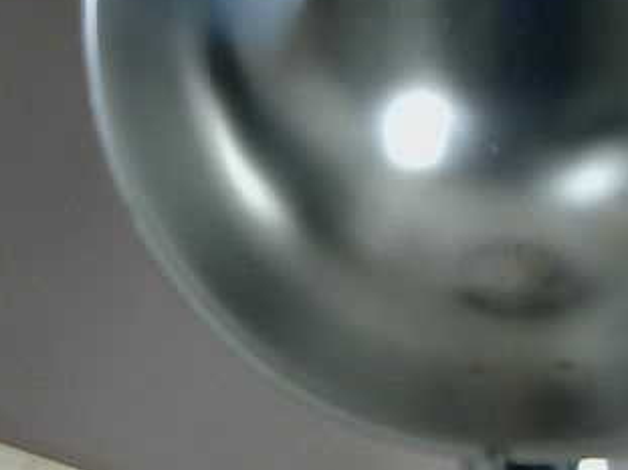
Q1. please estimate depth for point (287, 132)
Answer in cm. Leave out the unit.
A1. 14.9

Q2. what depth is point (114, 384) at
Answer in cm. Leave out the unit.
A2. 49.1

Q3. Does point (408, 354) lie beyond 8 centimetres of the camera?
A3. Yes.

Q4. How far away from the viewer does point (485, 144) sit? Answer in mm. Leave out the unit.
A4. 141

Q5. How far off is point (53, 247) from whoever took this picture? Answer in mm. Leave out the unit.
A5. 445

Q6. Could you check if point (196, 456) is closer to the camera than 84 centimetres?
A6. Yes.

